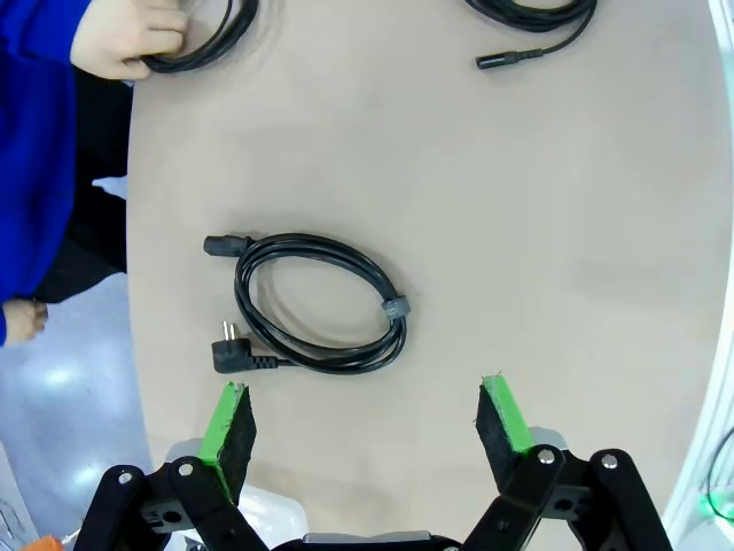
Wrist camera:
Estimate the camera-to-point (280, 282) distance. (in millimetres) 362 mm
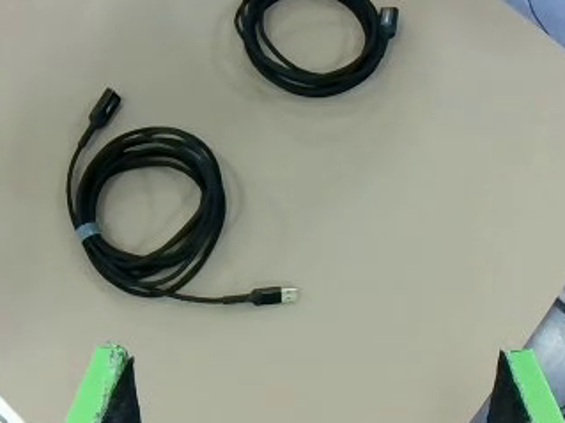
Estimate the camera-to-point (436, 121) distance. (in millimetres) 570 mm
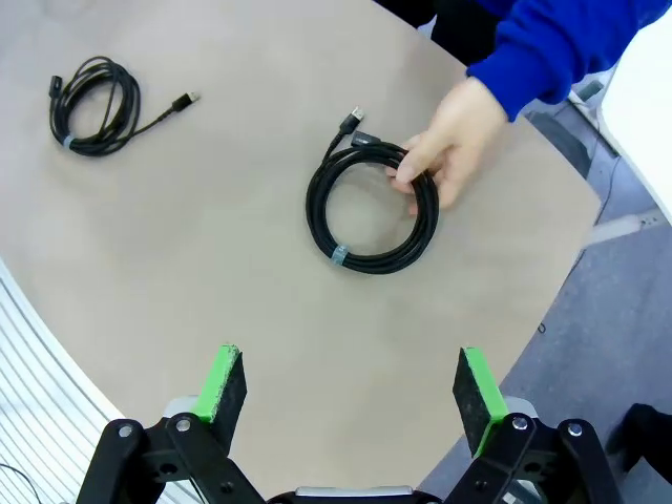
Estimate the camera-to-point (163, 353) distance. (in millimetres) 364 mm
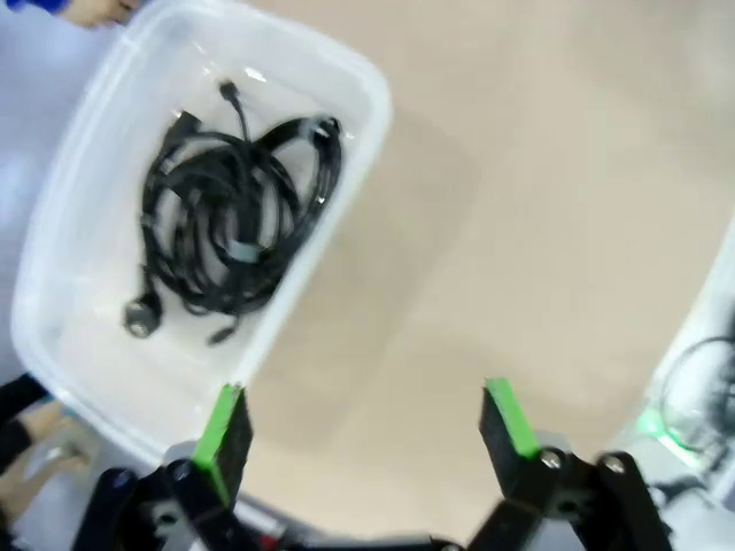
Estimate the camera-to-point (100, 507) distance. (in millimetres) 73 mm
